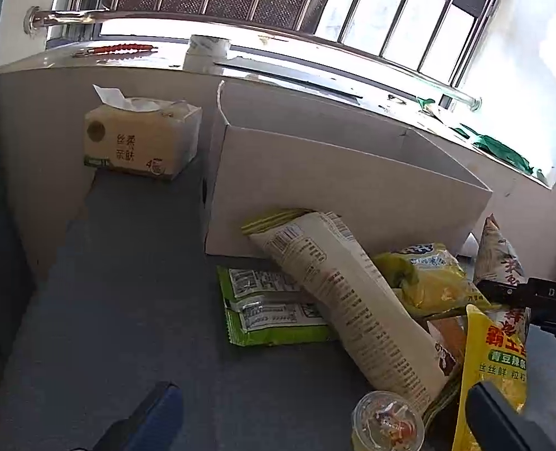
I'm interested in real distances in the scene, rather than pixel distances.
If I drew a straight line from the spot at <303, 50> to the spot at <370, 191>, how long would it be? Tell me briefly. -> roughly 79.8 cm
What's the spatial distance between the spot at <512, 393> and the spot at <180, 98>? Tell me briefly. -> Looks like 52.8 cm.
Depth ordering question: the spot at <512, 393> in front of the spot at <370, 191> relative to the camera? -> Yes.
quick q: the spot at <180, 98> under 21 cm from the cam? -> No.
